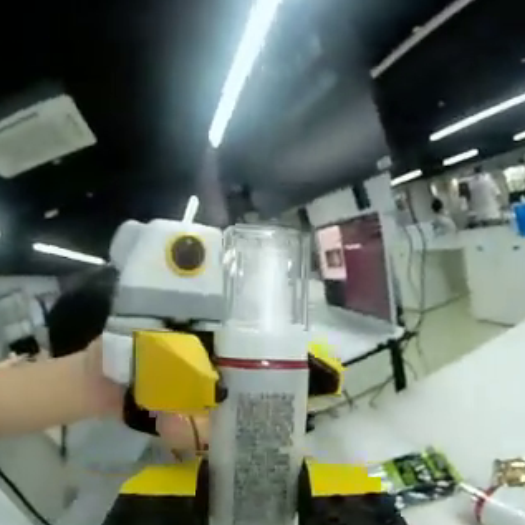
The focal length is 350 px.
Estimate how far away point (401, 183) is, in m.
5.09
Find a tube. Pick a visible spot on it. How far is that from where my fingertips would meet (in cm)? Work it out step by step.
Where the fingertips would meet: at (284, 450), depth ≈ 12.8 cm
Tube: at (264, 338), depth ≈ 9.9 cm
Forward = object depth − fingertip depth = 9.9 − 12.8 = -2.9 cm
Right of the fingertips ≈ -0.9 cm
Down from the fingertips ≈ -4.6 cm
Distance = √(forward² + right² + down²) = √((-2.9)² + (-0.9)² + (-4.6)²) = 5.5 cm
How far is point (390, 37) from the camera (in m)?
2.25
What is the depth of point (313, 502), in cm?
8.0
